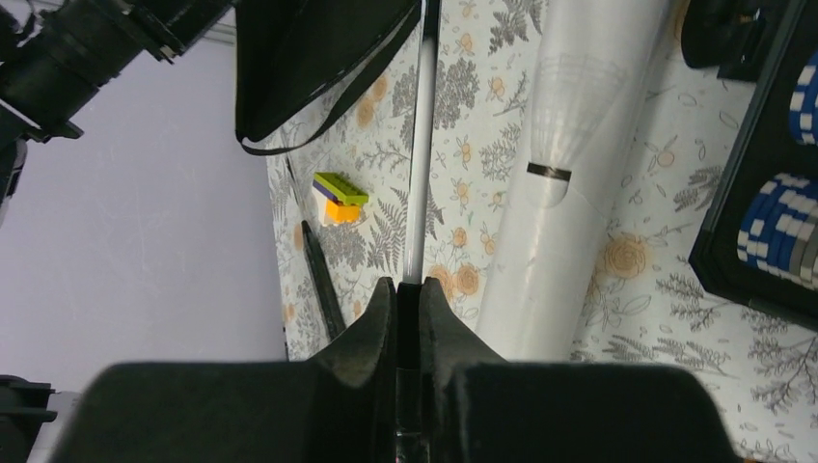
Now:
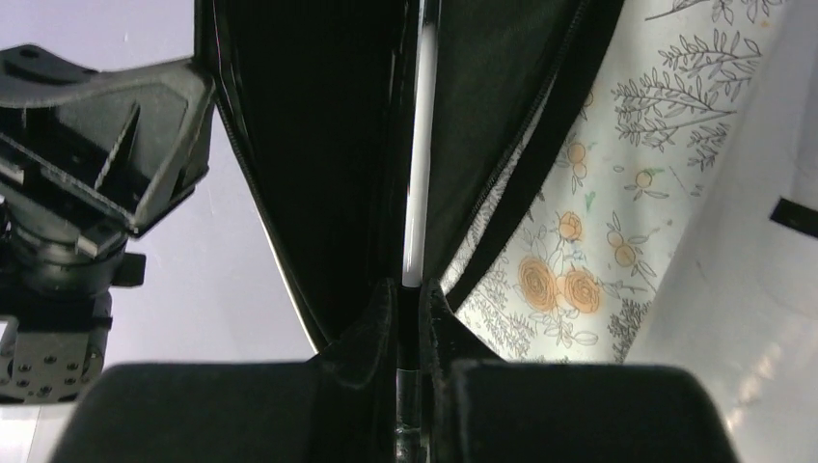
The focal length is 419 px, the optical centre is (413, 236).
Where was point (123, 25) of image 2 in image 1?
hidden
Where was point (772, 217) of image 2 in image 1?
[527, 171]
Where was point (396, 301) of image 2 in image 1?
on the gripper
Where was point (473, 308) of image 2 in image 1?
hidden
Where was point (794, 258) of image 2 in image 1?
[535, 185]
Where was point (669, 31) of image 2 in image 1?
[503, 121]
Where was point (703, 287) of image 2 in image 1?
[511, 212]
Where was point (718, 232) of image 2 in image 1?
[514, 185]
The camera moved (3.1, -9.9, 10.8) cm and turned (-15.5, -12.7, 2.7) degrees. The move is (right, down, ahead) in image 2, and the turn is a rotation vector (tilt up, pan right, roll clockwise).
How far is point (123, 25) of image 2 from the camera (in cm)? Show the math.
Match in image 1: hidden, so can't triangulate
Depth by eye ≈ 65.8 cm
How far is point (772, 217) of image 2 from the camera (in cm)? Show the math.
Match in image 1: (527, 171)
Lens distortion: small
With the camera's turn undone = (527, 171) rotated by (15.5, 12.7, -2.7) degrees = (645, 24)
Parallax in y = 24 − 217 = -193 px
Pixels from centre = 24 − 236 = -212 px
Depth = (focal length × move down − pixels from centre × move ahead) / parallax = (419 × (-9.9) − (-212) × 10.8) / (-193) = (-4148.1 − (-2289.6)) / (-193) = -1858.5 / (-193) = 9.6 cm
